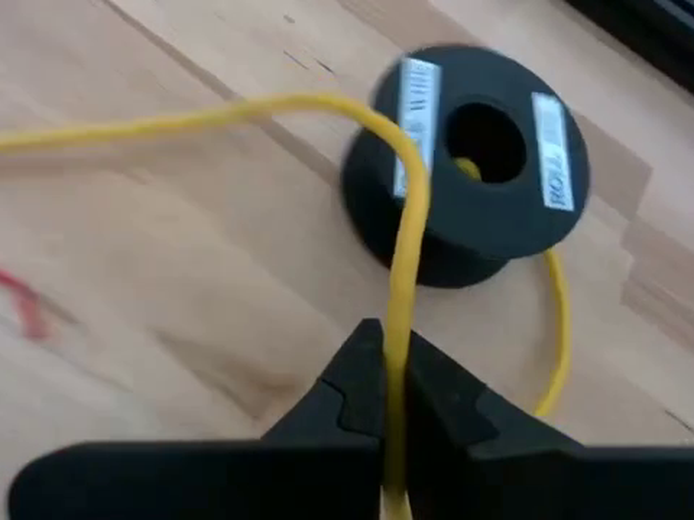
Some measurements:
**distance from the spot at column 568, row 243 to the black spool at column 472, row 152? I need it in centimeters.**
5.2 cm

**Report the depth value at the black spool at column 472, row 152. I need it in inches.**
5.5 in

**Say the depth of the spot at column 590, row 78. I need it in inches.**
7.6 in

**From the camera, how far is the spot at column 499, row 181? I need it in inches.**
5.3 in

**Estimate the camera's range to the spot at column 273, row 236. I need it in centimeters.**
13.9 cm

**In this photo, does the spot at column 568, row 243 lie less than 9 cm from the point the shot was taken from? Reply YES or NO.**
NO

